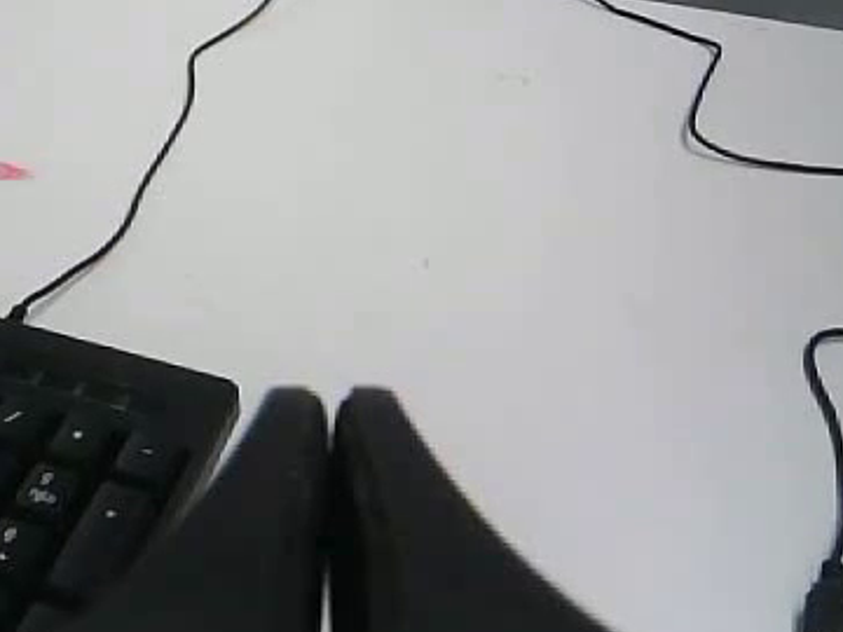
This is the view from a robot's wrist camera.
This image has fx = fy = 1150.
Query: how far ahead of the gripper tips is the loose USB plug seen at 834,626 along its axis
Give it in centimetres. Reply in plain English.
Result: The remaining forward travel before the fingers are even with the loose USB plug seen at 834,626 is 15.3 cm.
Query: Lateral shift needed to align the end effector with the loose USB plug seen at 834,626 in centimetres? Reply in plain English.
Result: In the left-right direction, the loose USB plug seen at 834,626 is displaced from the claw by 14.0 cm to the right.
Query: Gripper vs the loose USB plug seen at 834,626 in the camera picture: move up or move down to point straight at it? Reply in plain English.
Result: In the gripper's camera frame, the direction toward the loose USB plug seen at 834,626 is down.
